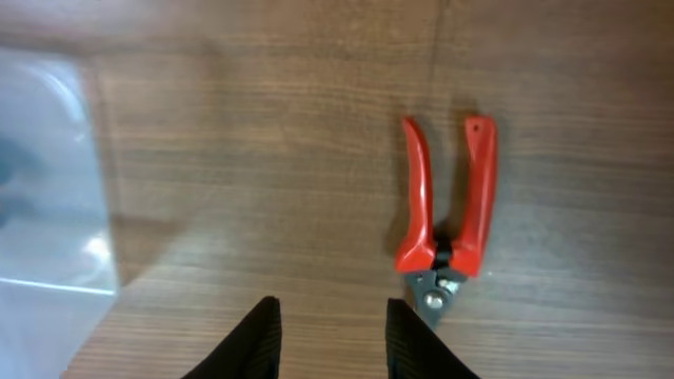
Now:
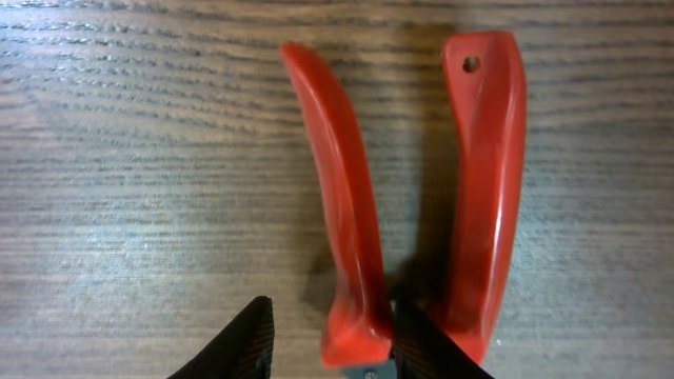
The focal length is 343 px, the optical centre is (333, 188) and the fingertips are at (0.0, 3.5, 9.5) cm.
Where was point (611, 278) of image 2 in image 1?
[551, 237]
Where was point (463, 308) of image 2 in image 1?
[469, 240]
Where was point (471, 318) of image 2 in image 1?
[473, 243]
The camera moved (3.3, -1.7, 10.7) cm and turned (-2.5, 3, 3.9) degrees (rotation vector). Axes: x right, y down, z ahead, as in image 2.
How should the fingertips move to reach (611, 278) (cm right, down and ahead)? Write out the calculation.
Same point in image 1: (551, 237)
Lens distortion: small
With the camera's turn undone = (551, 237) rotated by (2.5, -3, -3.9) degrees = (528, 207)
Disparity in x = 528 - 611 = -83 px
Pixels from centre = 528 - 333 = 195 px
Depth = (focal length · move right - pixels from centre · move ahead) / disparity = (343 · 3.3 - 195 · 10.7) / (-83) = (1131.9 - 2086.5) / (-83) = -954.6 / (-83) = 11.5 cm
Right of the camera = (x - centre x) · depth / focal length = (611 - 333) · 11.5 / 343 = 9.3 cm
Down from the camera = (y - centre y) · depth / focal length = (278 - 188) · 11.5 / 343 = 3.0 cm
From the fingertips = (right, down, depth) - fingertips = (9.3, 3.0, 11.5) - (0.0, 3.5, 9.5) = (9.3, -0.5, 2.0) cm
Between the fingers? no
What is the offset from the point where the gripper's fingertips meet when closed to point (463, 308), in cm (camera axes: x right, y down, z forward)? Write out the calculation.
Same point in image 1: (469, 240)
Lens distortion: small
With the camera's turn undone = (469, 240) rotated by (2.5, -3, -3.9) degrees = (451, 215)
Disparity in y = 215 - 308 = -93 px
Pixels from centre = 215 - 188 = 27 px
Depth = (focal length · move down - pixels from centre · move ahead) / disparity = (343 · (-1.7) - 27 · 10.7) / (-93) = (-583.1 - 288.9) / (-93) = -872 / (-93) = 9.4 cm
Right of the camera = (x - centre x) · depth / focal length = (463 - 333) · 9.4 / 343 = 3.6 cm
Down from the camera = (y - centre y) · depth / focal length = (308 - 188) · 9.4 / 343 = 3.3 cm
From the fingertips = (right, down, depth) - fingertips = (3.6, 3.3, 9.4) - (0.0, 3.5, 9.5) = (3.6, -0.2, -0.1) cm
Between the fingers? maybe
